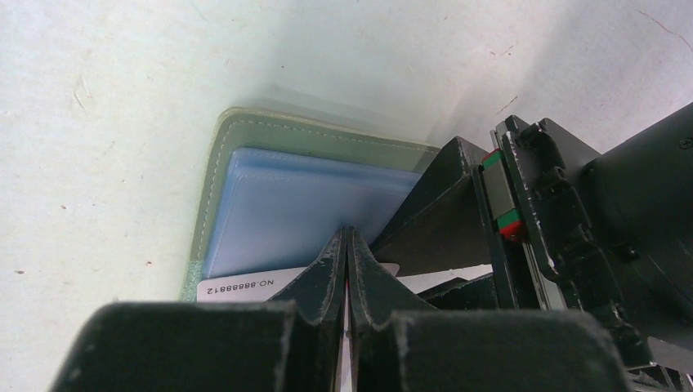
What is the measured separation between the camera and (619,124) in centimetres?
25.8

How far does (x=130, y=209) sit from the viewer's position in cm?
11.0

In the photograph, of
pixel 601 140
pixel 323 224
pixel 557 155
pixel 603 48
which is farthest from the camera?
pixel 601 140

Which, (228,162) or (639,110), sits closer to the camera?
(228,162)

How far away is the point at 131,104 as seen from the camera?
97 mm

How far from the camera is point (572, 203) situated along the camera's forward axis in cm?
10.1

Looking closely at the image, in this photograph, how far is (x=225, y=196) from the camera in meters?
0.118

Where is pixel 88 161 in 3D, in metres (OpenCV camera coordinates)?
(-0.074, -0.010, 0.098)

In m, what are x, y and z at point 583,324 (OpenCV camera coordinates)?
(0.022, 0.012, 0.032)

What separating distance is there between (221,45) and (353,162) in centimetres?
6.5

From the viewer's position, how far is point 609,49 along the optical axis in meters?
0.204

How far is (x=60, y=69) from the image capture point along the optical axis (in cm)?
8.6

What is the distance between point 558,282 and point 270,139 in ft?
0.318

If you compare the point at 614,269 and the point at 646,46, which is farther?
the point at 646,46

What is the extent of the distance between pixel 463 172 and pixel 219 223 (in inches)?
3.39

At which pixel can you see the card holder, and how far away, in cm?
(327,139), 13.5 cm

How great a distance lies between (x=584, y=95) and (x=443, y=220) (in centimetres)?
15.2

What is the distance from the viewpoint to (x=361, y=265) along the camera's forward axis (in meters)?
0.101
